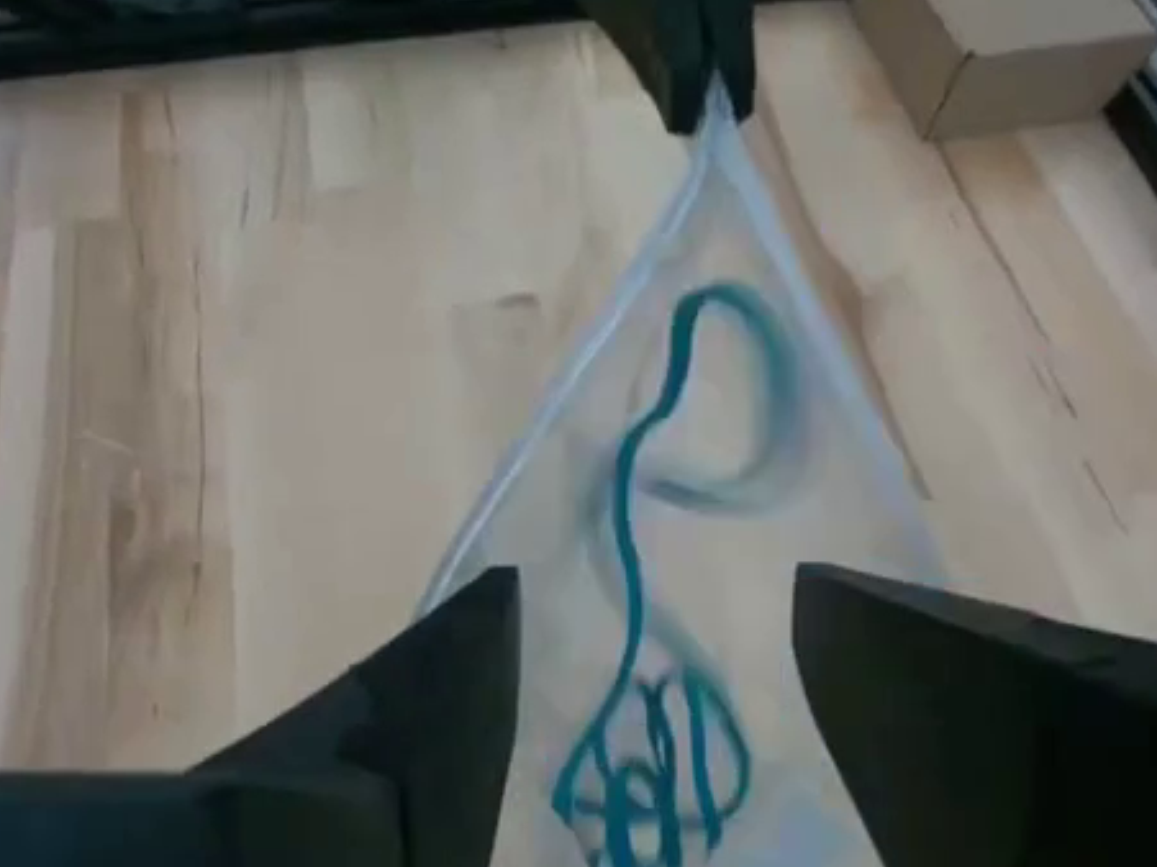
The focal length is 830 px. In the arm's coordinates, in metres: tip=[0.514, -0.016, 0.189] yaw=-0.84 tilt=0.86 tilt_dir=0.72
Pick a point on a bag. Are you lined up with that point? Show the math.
Bag: pixel (704, 470)
Going straight down, the gripper lands at: (600, 782)
Gap right in the image: about 0.043 m
Gap up in the image: about 0.116 m
Image right, in the arm's axes = (cos(yaw), sin(yaw)) = (cos(-0.84), sin(-0.84)) = (0.667, -0.745)
Image up, in the arm's axes = (-sin(yaw), cos(yaw)) = (0.745, 0.667)
Move = gap right * image right + gap up * image up = 0.043 * (0.667, -0.745) + 0.116 * (0.745, 0.667) = (0.115, 0.045) m
Target = tip + move = (0.514, -0.016) + (0.115, 0.045) = (0.629, 0.029) m
Length of the move = sqrt(0.115^2 + 0.045^2) = 0.123 m
Lined up (within 0.02 m)? 0.123 >= 0.02, so no
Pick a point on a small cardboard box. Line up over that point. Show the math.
Small cardboard box: pixel (1004, 55)
Going straight down, the gripper lands at: (600, 782)
Gap right in the image: about 0.188 m
Gap up in the image: about 0.308 m
Image right, in the arm's axes = (cos(yaw), sin(yaw)) = (cos(-0.84), sin(-0.84)) = (0.667, -0.745)
Image up, in the arm's axes = (-sin(yaw), cos(yaw)) = (0.745, 0.667)
Move = gap right * image right + gap up * image up = 0.188 * (0.667, -0.745) + 0.308 * (0.745, 0.667) = (0.355, 0.065) m
Target = tip + move = (0.514, -0.016) + (0.355, 0.065) = (0.869, 0.049) m
Length of the move = sqrt(0.355^2 + 0.065^2) = 0.361 m
Lined up before the move (within 0.02 m)? 0.361 >= 0.02, so no
